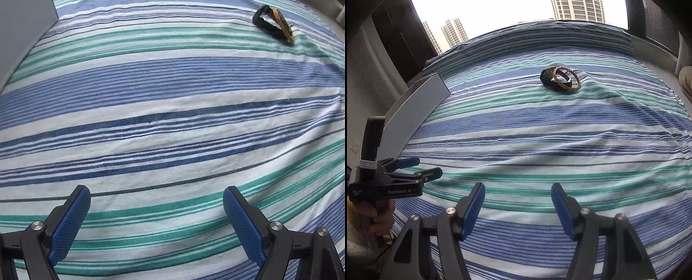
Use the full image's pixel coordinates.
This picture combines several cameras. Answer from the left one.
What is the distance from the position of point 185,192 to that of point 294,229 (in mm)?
110

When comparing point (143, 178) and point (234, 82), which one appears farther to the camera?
point (234, 82)

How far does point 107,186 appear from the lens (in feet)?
0.407

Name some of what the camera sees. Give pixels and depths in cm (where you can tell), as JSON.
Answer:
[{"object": "bedspread", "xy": [157, 89], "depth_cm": 16.2}, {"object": "gold bangle", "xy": [283, 22]}]

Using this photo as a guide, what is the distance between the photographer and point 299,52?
8.94 inches

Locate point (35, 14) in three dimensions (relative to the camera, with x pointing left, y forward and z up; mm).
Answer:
(180, 150, 174)

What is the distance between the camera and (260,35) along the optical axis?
22.7 cm

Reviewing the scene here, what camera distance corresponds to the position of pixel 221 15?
0.235m

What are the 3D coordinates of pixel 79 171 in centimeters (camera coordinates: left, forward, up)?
(7.1, 12.6, -2.4)

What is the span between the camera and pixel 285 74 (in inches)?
7.69

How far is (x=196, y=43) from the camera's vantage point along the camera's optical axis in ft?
0.641

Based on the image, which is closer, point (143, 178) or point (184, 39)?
point (143, 178)

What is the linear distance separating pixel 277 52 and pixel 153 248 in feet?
0.927

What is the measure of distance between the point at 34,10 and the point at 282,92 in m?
0.333

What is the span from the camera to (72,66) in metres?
0.165

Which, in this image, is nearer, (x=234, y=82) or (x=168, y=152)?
(x=168, y=152)

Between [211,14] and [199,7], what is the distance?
26 mm

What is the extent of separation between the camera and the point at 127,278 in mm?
99
